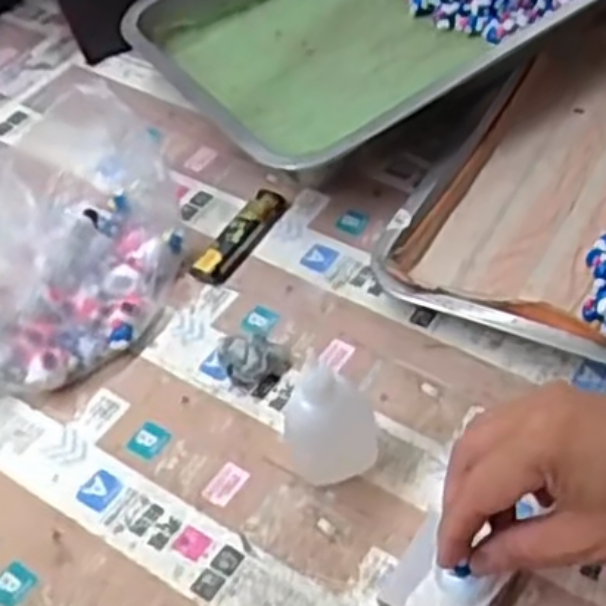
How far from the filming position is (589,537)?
35.9 centimetres

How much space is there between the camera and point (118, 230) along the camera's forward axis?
0.60 meters

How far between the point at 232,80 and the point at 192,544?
13.81 inches

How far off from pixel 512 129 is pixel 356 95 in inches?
4.45

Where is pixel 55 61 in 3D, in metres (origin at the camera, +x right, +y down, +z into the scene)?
(-0.192, -0.190, 0.757)

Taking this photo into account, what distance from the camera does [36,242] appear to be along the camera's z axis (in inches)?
22.29

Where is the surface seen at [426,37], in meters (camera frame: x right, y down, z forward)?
(0.090, -0.194, 0.668)

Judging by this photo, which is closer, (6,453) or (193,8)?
(6,453)

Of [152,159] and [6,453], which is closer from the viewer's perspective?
[6,453]

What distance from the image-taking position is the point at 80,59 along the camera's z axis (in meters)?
0.75

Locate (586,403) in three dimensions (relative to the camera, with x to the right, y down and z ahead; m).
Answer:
(0.115, 0.041, 0.368)

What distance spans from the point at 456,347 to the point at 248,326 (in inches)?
4.91

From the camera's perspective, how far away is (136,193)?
23.81 inches

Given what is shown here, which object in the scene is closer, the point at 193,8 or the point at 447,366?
the point at 447,366

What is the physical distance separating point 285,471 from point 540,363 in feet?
0.49

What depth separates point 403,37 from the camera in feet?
2.21

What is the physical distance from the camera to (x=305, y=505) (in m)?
0.47

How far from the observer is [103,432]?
528 mm

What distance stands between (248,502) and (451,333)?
0.475 ft

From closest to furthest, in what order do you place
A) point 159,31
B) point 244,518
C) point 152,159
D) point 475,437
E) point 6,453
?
point 475,437 < point 244,518 < point 6,453 < point 152,159 < point 159,31

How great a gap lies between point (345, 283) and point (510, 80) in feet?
0.64

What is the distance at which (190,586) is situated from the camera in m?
0.46

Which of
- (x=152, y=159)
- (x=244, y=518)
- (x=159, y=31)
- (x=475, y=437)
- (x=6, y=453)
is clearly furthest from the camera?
(x=159, y=31)
